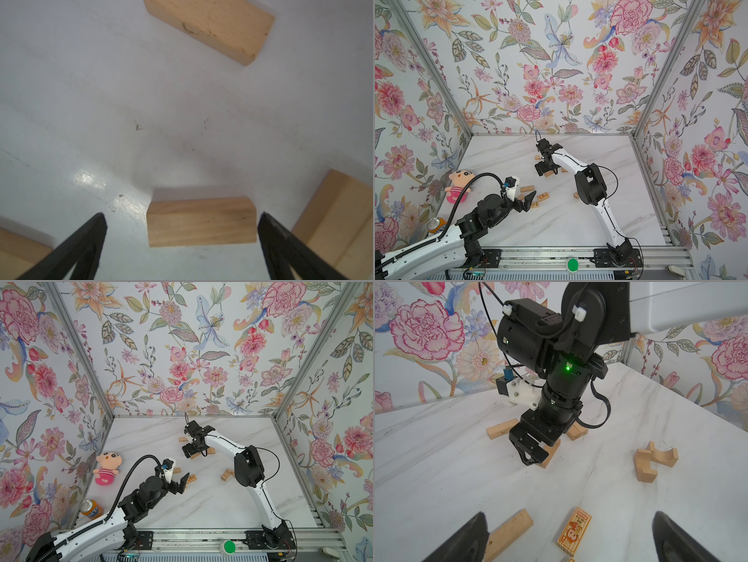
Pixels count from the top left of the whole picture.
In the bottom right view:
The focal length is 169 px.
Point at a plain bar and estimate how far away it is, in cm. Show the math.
Pixel: (508, 535)
Edges: (497, 527), (511, 543)
Apparent span = √((511 − 497)² + (543 − 527)²) = 21 px
Physical span ≈ 3.1 cm
Depth = focal length × physical span / apparent span = 169 × 3.1 / 21 = 24.9 cm
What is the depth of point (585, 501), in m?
0.309
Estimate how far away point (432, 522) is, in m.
0.264
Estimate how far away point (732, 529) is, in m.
0.293
